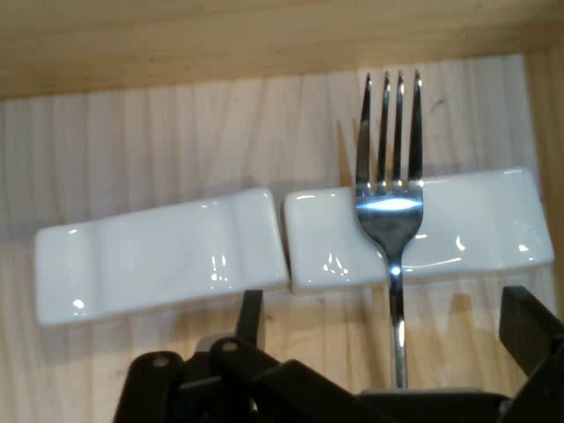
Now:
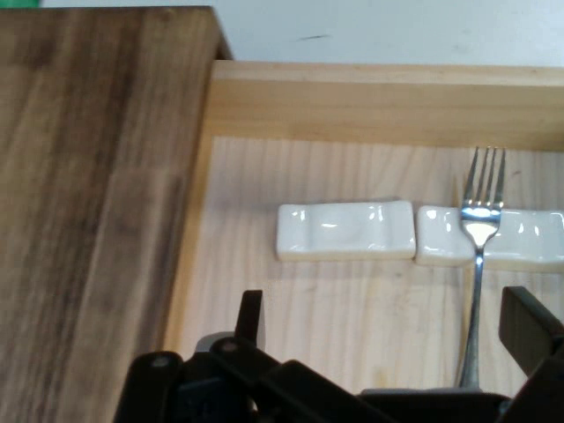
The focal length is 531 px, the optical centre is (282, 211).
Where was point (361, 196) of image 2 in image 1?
[188, 186]
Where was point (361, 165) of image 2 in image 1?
[180, 127]
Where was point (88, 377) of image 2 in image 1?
out of view
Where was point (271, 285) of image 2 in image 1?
[54, 373]
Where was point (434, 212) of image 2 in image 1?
[312, 199]
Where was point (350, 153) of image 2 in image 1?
[156, 108]
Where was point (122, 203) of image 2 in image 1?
out of view
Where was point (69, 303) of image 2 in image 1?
out of view
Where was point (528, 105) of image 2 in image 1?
out of view
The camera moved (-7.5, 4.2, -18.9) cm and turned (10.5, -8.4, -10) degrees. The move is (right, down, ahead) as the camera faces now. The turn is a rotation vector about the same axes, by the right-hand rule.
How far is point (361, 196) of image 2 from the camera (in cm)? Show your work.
In image 1: (188, 186)
Lens distortion: small
Without the rotation = (188, 186) rotated by (-10.5, 8.4, 10) degrees = (264, 274)
Disparity in x = 264 - 361 = -97 px
Pixels from centre = 264 - 282 = -18 px
Depth = (focal length · move right - pixels from centre · move ahead) / disparity = (531 · (-7.5) - (-18) · (-18.9)) / (-97) = (-3982.5 - 340.2) / (-97) = -4322.7 / (-97) = 44.6 cm
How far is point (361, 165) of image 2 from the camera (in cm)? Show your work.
In image 1: (180, 127)
Lens distortion: small
Without the rotation = (180, 127) rotated by (-10.5, 8.4, 10) degrees = (267, 216)
Disparity in x = 267 - 361 = -94 px
Pixels from centre = 267 - 282 = -15 px
Depth = (focal length · move right - pixels from centre · move ahead) / disparity = (531 · (-7.5) - (-15) · (-18.9)) / (-94) = (-3982.5 - 283.5) / (-94) = -4266 / (-94) = 45.4 cm
